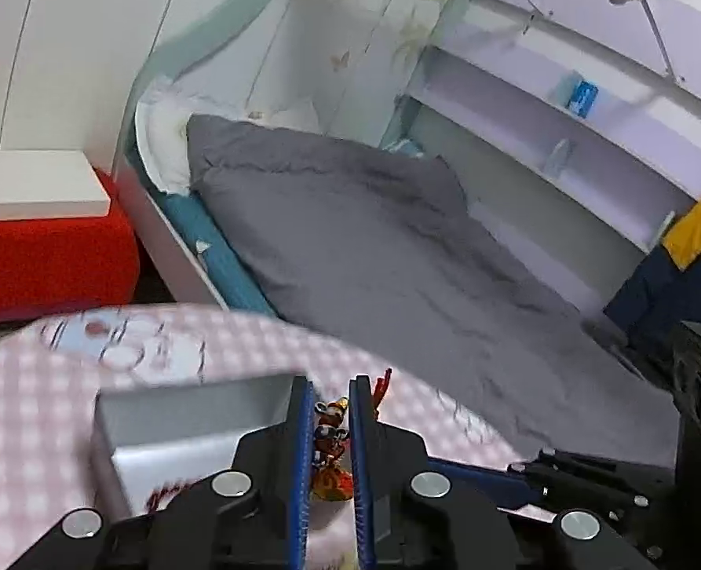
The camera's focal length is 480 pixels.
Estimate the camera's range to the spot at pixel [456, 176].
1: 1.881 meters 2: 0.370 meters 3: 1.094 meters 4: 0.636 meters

1

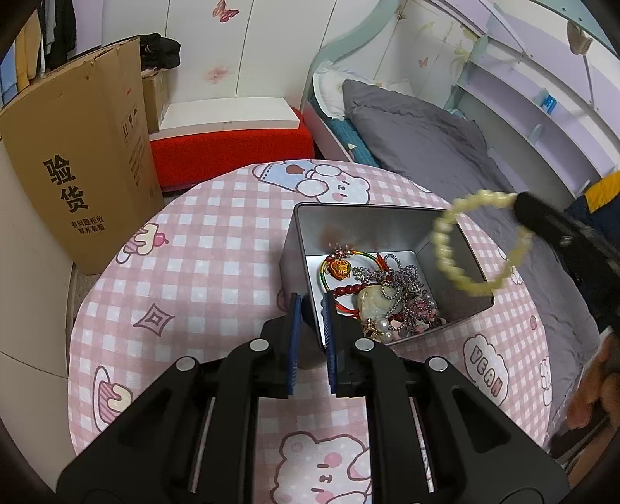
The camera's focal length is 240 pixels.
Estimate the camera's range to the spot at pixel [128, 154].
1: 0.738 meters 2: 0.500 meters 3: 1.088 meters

2

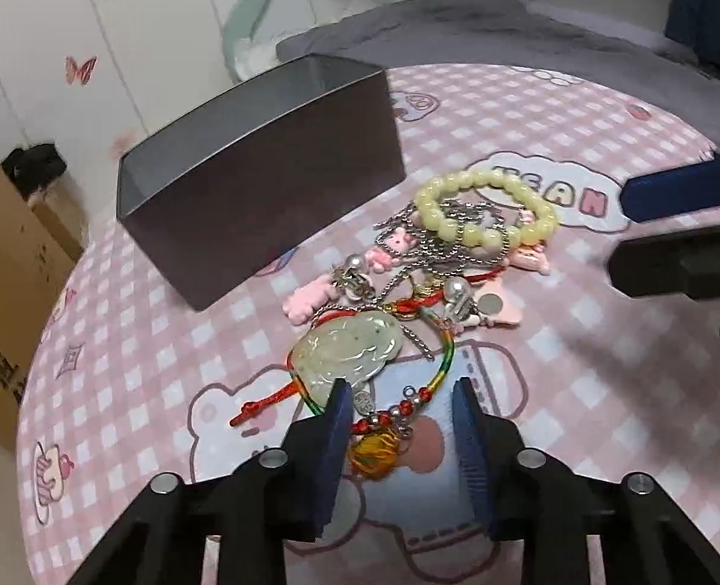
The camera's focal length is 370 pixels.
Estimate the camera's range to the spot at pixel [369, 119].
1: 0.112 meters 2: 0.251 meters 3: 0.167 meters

3

